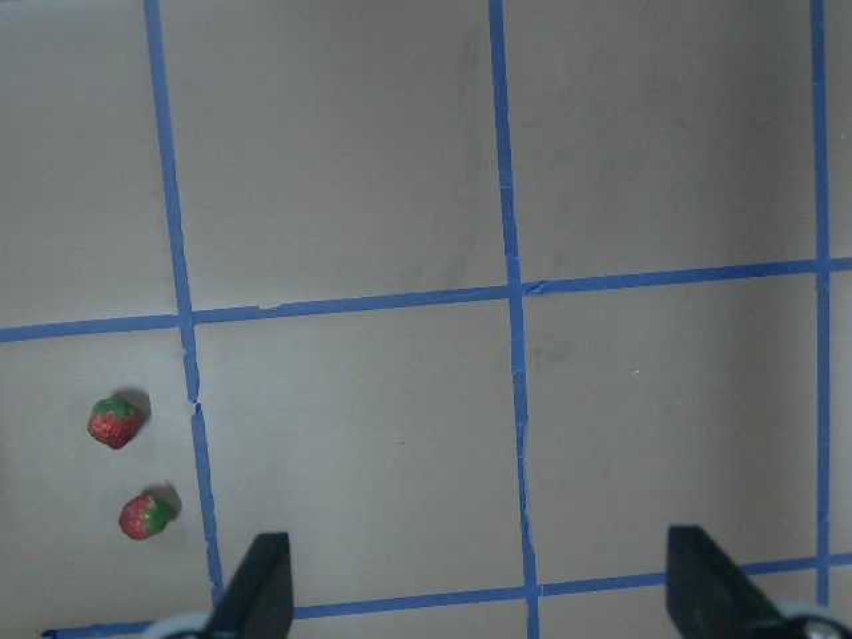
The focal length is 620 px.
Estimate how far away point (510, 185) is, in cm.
45.2
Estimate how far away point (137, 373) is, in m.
0.456
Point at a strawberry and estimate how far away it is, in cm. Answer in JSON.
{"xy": [116, 420], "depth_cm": 43.2}
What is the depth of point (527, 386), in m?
0.468
